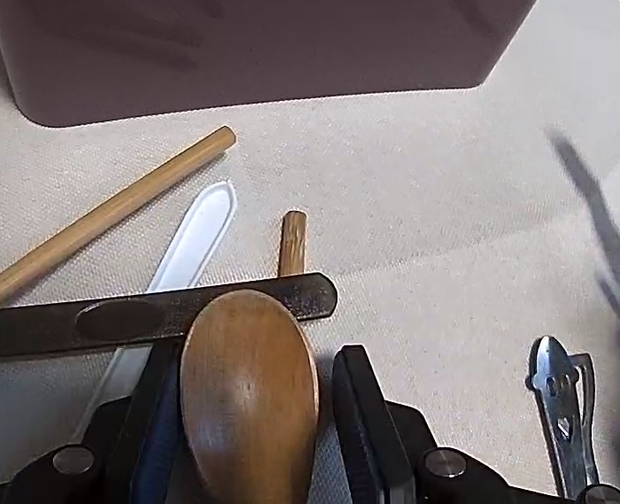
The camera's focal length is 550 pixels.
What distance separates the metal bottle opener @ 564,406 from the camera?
0.143m

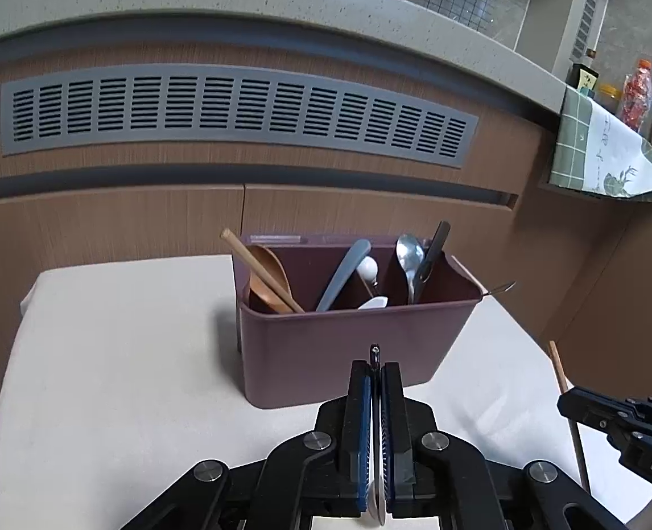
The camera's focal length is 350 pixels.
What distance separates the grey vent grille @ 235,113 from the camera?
0.331m

